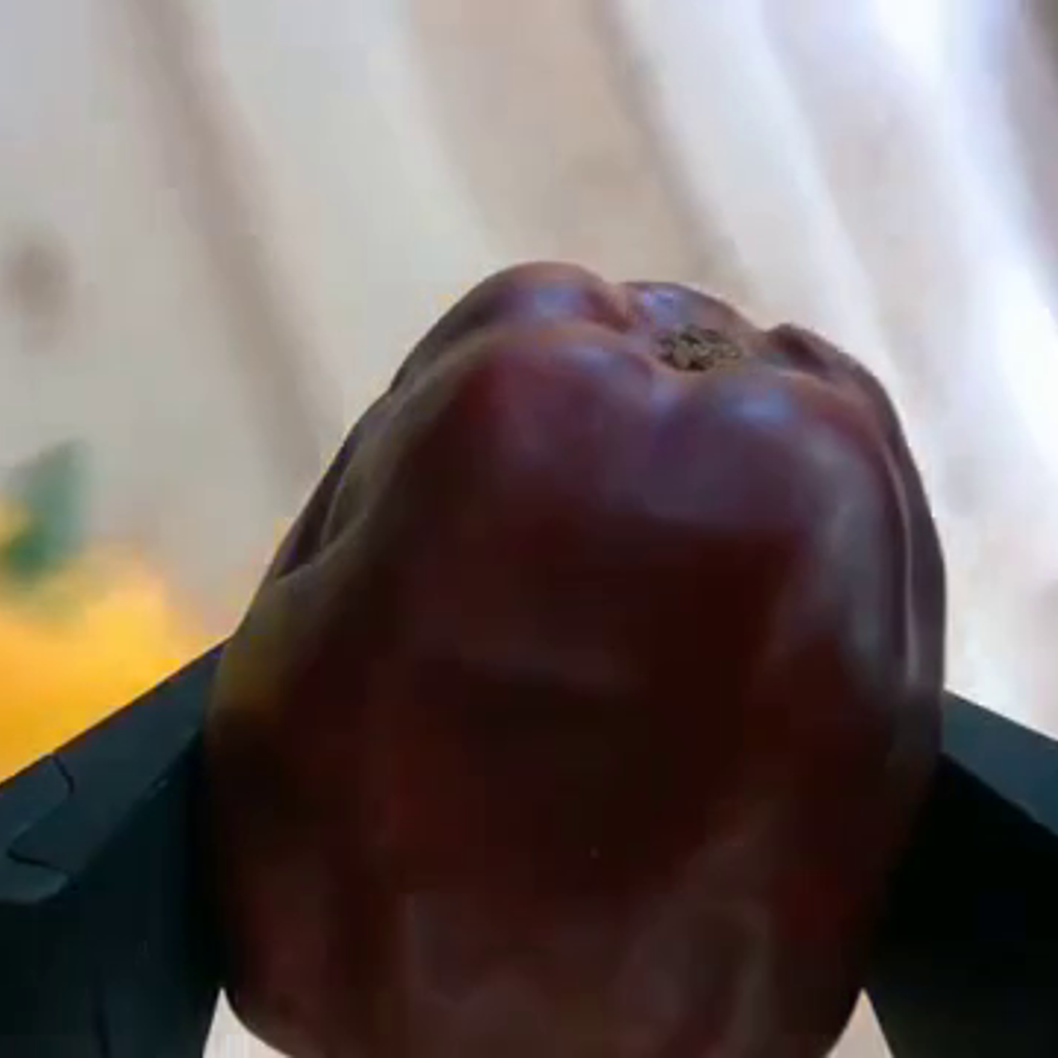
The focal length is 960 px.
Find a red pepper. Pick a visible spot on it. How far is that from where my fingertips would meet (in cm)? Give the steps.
Where the fingertips would meet: pixel (548, 695), depth: about 10.9 cm
Red pepper: pixel (574, 715), depth: about 6.6 cm
Forward = object depth - fingertip depth = 6.6 - 10.9 = -4.3 cm
Right of the fingertips: about -0.2 cm
Down from the fingertips: about -0.6 cm
Distance = sqrt(forward^2 + right^2 + down^2) = sqrt((-4.3)^2 + (-0.2)^2 + (-0.6)^2) = 4.3 cm
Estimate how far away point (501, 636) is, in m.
0.07
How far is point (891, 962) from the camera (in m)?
0.08
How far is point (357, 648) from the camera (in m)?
0.07
